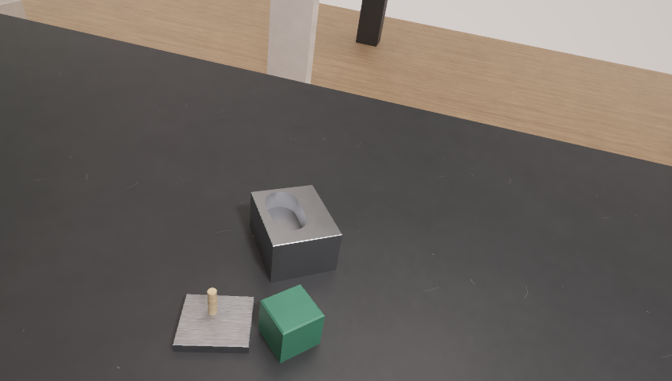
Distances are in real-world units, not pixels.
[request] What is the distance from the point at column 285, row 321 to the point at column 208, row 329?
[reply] 7.2 cm.
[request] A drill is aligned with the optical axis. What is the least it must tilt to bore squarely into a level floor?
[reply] 56 degrees.
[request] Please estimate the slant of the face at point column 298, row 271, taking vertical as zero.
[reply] 0 degrees.
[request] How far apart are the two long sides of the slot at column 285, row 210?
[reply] 3.6 cm.
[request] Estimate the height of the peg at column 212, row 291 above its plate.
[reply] 2.7 cm.
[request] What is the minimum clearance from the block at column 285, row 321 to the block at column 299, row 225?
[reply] 4.2 cm.
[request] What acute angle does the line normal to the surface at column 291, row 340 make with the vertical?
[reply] 90 degrees.
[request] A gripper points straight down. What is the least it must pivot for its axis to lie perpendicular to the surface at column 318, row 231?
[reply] 0 degrees.
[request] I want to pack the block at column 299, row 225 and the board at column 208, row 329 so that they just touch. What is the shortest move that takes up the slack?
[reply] 3.0 cm.
